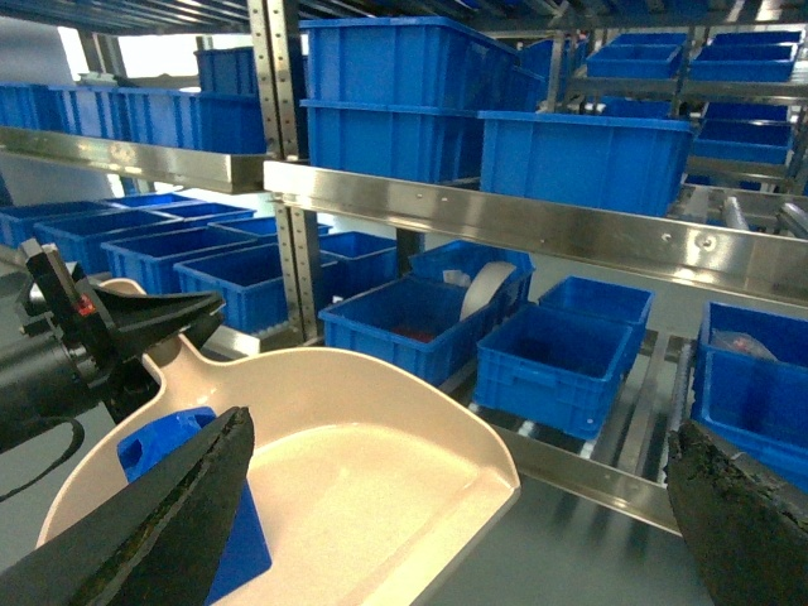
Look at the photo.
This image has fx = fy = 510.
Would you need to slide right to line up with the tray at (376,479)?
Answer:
no
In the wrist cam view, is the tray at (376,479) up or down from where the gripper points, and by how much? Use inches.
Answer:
6.7 down
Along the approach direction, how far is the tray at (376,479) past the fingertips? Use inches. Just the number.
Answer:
5.4
